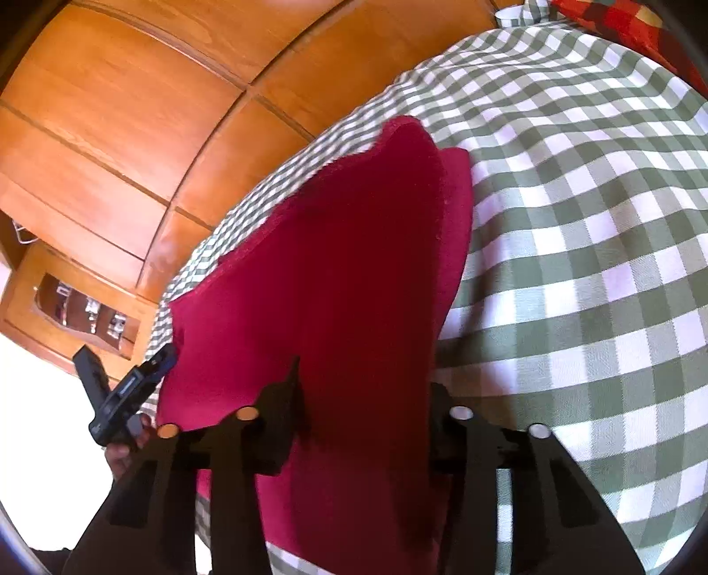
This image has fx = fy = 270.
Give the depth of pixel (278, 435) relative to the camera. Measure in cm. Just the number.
7.4
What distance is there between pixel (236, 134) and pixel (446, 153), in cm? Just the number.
43.5
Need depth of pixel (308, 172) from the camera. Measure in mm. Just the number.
307
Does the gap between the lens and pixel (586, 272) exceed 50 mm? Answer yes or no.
yes
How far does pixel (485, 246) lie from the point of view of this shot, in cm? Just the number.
12.2
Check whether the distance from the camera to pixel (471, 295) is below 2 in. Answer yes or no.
no
